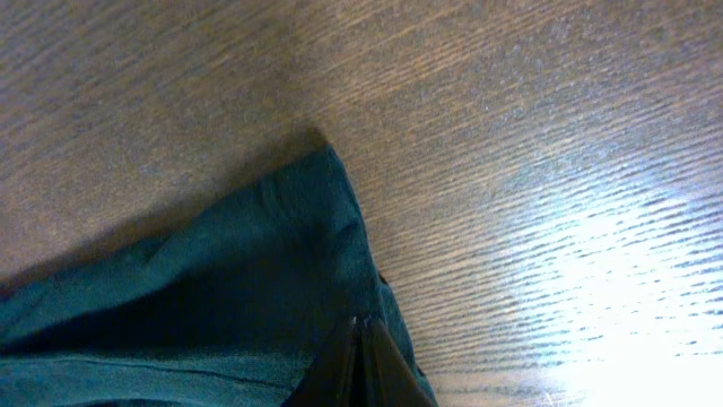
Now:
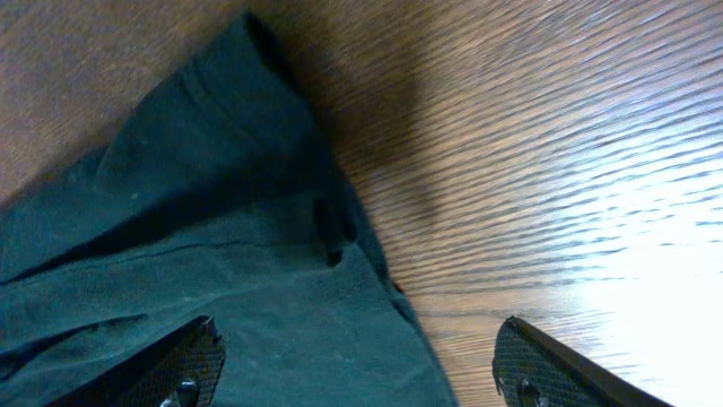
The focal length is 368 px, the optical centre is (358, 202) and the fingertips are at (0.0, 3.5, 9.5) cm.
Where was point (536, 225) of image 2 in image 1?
[532, 316]
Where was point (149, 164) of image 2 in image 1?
[204, 254]
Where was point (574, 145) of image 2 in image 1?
[562, 255]
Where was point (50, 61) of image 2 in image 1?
[112, 163]
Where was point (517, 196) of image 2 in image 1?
[517, 292]
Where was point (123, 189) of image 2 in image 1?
[174, 273]
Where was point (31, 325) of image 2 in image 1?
[26, 401]
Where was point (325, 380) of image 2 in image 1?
out of view
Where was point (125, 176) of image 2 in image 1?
[180, 262]
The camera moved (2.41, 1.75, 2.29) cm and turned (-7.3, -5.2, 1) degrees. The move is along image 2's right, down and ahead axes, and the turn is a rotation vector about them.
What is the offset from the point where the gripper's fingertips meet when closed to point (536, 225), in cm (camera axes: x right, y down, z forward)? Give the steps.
Same point in image 1: (532, 316)
Lens distortion: small
Without the rotation = (532, 316) rotated by (7.3, 5.2, -1) degrees = (570, 267)
Disparity in y = 267 - 225 = 42 px
Pixels from centre = 267 - 202 = 65 px
Depth = (focal length * move down - pixels from centre * move ahead) / disparity = (368 * 1.75 - 65 * 2.29) / 42 = (644 - 148.85) / 42 = 495.15 / 42 = 11.8 cm
Right of the camera = (x - centre x) * depth / focal length = (536 - 358) * 11.8 / 368 = 5.7 cm
Down from the camera = (y - centre y) * depth / focal length = (225 - 202) * 11.8 / 368 = 0.7 cm
Offset = (right, down, depth) - fingertips = (5.7, 0.7, 11.8) - (0.0, 3.5, 9.5) = (5.7, -2.8, 2.3) cm
Between the fingers? no
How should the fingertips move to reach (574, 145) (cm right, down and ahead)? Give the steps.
Same point in image 1: (562, 255)
Lens distortion: small
Without the rotation = (562, 255) rotated by (7.3, 5.2, -1) degrees = (606, 205)
Disparity in y = 205 - 145 = 60 px
Pixels from centre = 205 - 202 = 3 px
Depth = (focal length * move down - pixels from centre * move ahead) / disparity = (368 * 1.75 - 3 * 2.29) / 60 = (644 - 6.87) / 60 = 637.13 / 60 = 10.6 cm
Right of the camera = (x - centre x) * depth / focal length = (574 - 358) * 10.6 / 368 = 6.2 cm
Down from the camera = (y - centre y) * depth / focal length = (145 - 202) * 10.6 / 368 = -1.6 cm
Offset = (right, down, depth) - fingertips = (6.2, -1.6, 10.6) - (0.0, 3.5, 9.5) = (6.2, -5.1, 1.1) cm
Between the fingers? no
